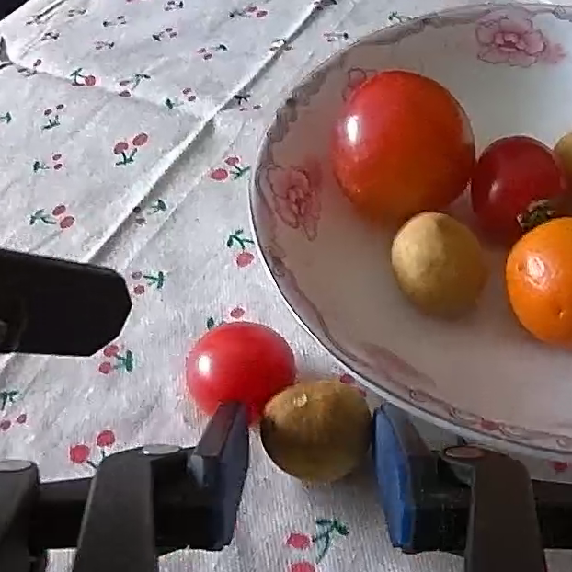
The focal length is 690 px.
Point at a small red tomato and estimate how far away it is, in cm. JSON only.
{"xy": [240, 369], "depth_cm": 16.9}
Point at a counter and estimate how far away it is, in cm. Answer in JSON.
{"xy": [137, 63], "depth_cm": 30.7}
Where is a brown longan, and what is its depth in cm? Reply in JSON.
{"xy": [316, 429], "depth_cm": 14.2}
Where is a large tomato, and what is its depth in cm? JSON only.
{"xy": [401, 146], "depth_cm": 18.8}
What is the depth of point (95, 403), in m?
0.19
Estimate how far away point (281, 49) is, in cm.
30.2
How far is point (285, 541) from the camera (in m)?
0.16
